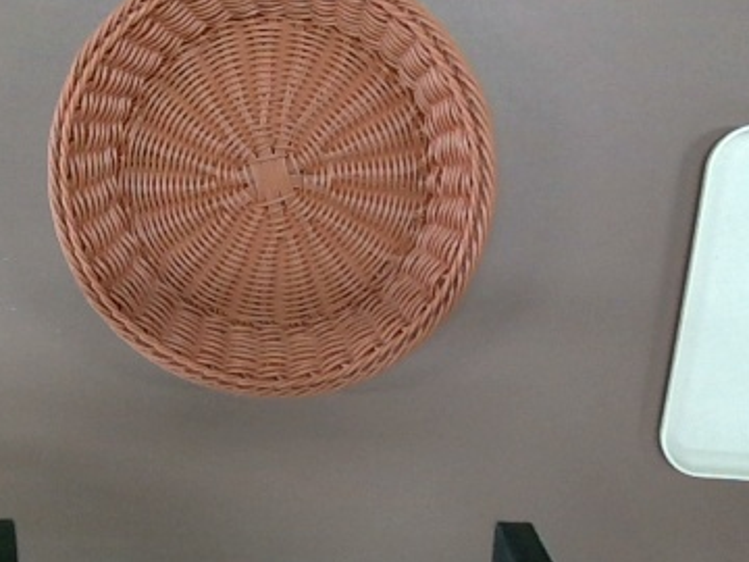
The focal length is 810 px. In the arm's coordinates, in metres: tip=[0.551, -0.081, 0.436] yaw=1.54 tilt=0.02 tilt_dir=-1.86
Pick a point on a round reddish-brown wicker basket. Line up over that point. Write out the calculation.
Round reddish-brown wicker basket: pixel (271, 171)
Spot straight below the gripper: (313, 253)
Error right in the picture ≈ -0.030 m
Error up in the picture ≈ 0.059 m
Picture right, in the arm's axes = (cos(yaw), sin(yaw)) = (cos(1.54), sin(1.54)) = (0.031, 1.000)
Picture up, in the arm's axes = (-sin(yaw), cos(yaw)) = (-1.000, 0.031)
Move = error right × picture right + error up × picture up = -0.030 × (0.031, 1.000) + 0.059 × (-1.000, 0.031) = (-0.060, -0.028) m
Target = tip + move = (0.551, -0.081) + (-0.060, -0.028) = (0.491, -0.109) m
Length of the move = √((-0.060)² + (-0.028)²) = 0.066 m
Already lined up (within 0.02 m)? 0.066 ≥ 0.02, so no
